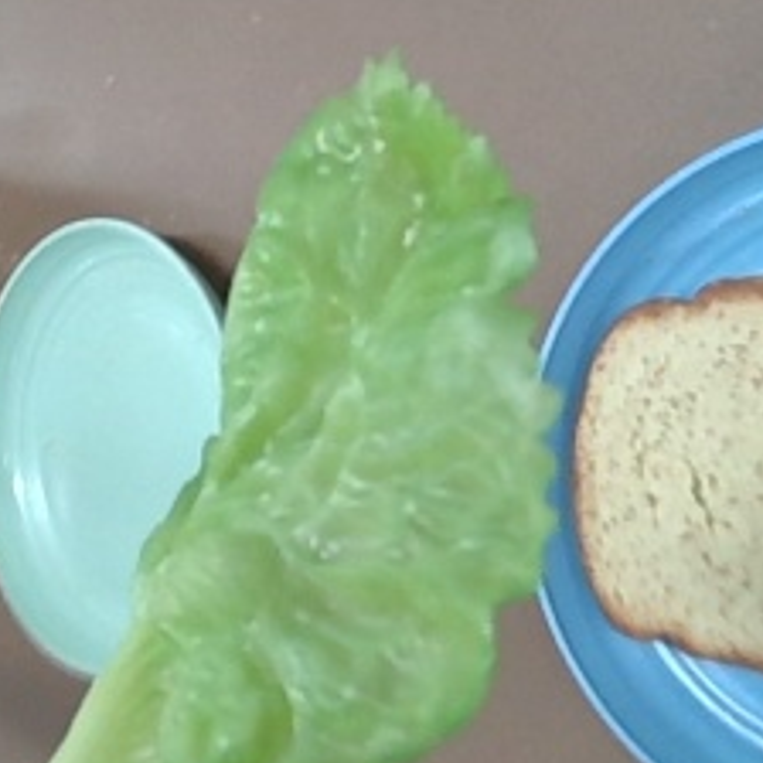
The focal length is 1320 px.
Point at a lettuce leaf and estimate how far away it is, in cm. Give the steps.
Location: (345, 543)
Endpoints: (168, 514), (493, 645)
Size in pixels = sqrt((493 - 168)**2 + (645 - 514)**2) = 350 px
Physical size ~ 4.1 cm
Distance from the camera = focal length * physical size / size in pixels = 1320 * 4.1 / 350 = 15.5 cm
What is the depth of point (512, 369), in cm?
14.3
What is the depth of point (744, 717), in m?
0.374
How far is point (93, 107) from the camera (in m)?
0.607
